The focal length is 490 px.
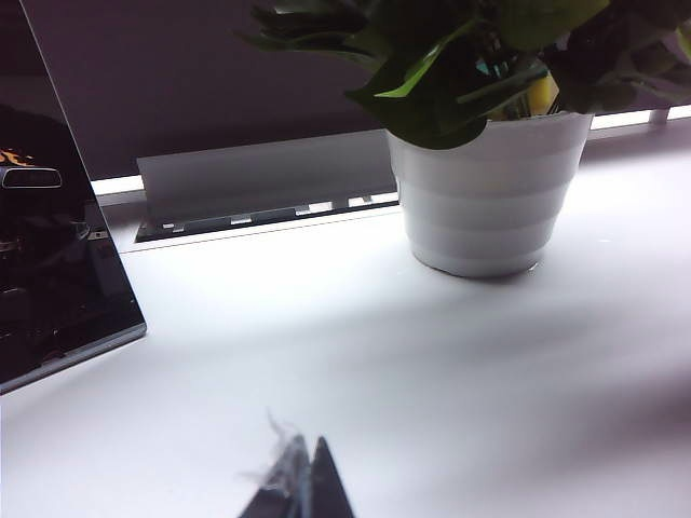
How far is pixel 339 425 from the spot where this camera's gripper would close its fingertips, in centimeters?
18.6

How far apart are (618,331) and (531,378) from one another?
0.258 feet

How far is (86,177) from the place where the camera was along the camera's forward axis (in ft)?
1.05

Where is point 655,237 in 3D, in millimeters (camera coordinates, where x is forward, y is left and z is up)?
(428, -261, 19)

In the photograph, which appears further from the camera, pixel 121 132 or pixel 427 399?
pixel 121 132

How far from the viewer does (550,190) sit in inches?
13.57

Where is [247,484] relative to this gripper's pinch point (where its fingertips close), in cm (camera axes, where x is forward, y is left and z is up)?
(15.0, 4.4, -7.3)

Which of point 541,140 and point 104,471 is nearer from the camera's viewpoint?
point 104,471

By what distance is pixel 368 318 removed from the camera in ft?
1.17

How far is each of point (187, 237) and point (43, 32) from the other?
0.23 metres

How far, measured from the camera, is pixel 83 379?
12.62 inches

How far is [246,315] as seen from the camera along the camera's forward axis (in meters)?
0.37

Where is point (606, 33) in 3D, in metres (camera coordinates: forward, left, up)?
(0.217, -0.111, 0.100)

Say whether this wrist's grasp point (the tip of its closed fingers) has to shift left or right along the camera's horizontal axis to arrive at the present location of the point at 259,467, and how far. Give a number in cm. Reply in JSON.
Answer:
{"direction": "left", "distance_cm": 3.9}

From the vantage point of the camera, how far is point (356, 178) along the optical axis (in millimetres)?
574

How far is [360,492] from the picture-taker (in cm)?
23.7

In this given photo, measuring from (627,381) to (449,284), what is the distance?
0.14 metres

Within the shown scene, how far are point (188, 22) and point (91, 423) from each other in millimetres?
379

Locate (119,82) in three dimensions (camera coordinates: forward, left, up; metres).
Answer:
(0.493, 0.235, 0.178)

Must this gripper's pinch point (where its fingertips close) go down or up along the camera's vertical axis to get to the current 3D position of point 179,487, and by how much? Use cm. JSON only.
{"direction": "down", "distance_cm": 7.5}

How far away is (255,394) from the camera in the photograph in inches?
11.72

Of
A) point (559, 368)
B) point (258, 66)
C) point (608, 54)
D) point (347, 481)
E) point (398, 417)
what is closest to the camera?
point (608, 54)

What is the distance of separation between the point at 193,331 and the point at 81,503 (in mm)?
135

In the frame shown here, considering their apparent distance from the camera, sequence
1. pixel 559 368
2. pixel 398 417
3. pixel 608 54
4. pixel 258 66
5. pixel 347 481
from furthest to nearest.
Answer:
pixel 258 66
pixel 559 368
pixel 398 417
pixel 347 481
pixel 608 54

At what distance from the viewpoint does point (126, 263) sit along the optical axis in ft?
1.49

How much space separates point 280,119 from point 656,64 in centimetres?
38.7

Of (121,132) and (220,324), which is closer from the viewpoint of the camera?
(220,324)
